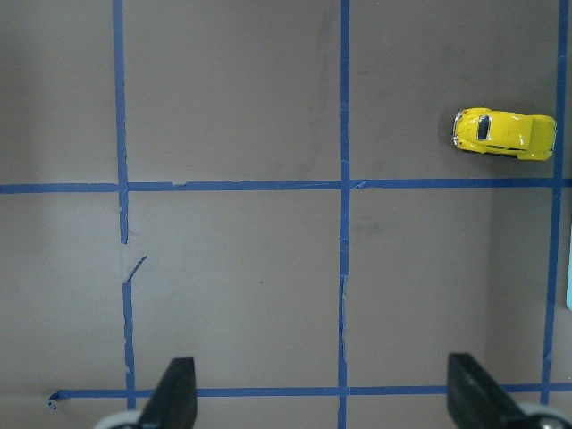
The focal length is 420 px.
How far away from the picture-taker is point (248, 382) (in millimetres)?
487

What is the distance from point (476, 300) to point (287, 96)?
0.317 meters

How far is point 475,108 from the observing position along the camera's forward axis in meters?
0.439

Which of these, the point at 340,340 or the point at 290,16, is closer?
the point at 290,16

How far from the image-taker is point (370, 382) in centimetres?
48.8

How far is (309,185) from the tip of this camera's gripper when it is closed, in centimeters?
31.7

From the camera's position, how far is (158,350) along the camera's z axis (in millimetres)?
482

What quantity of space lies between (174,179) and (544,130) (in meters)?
0.397

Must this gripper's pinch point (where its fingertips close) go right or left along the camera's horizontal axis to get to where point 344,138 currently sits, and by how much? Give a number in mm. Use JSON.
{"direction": "right", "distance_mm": 51}

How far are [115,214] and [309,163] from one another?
0.224 metres

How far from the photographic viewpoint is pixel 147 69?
0.450 meters

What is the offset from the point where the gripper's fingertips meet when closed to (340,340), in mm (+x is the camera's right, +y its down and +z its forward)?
(49, 88, 322)

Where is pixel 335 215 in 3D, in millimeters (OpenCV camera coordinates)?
(54, 1, 467)

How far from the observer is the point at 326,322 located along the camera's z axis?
1.574ft

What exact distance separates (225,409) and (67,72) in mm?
420

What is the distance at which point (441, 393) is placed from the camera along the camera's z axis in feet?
1.607

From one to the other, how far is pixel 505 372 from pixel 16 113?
629 millimetres

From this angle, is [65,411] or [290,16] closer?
[290,16]

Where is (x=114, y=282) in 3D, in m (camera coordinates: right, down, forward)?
(-0.197, 0.078, 0.474)

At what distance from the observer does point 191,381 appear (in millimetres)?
140

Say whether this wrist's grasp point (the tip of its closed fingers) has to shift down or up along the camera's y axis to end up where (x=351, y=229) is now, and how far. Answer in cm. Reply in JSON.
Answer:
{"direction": "up", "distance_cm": 4.1}

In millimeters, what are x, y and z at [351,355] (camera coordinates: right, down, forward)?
(74, 164, 484)

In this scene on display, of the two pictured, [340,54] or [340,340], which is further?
[340,340]

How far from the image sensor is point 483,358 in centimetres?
48.6

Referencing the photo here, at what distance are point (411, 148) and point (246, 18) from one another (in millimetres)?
228
